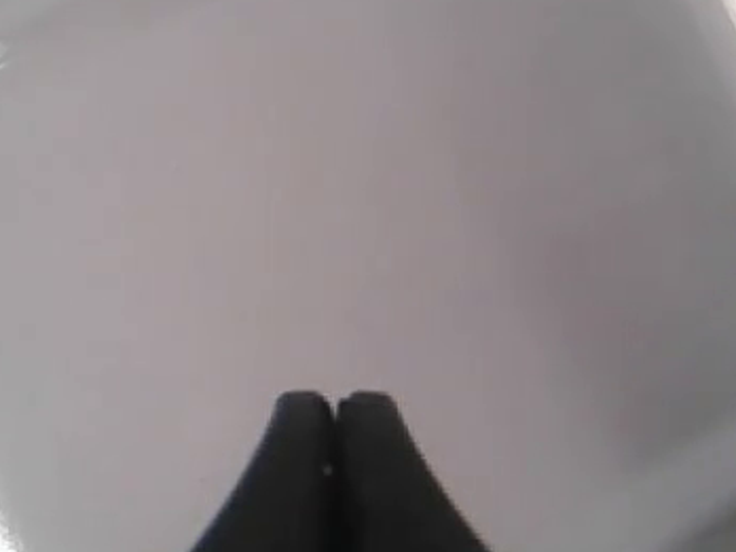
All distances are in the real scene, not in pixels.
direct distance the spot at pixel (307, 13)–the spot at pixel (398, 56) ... 26 mm
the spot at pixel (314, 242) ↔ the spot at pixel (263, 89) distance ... 42 mm
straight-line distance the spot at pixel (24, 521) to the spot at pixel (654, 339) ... 168 mm
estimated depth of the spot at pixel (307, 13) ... 268 mm
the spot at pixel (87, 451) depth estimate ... 265 mm
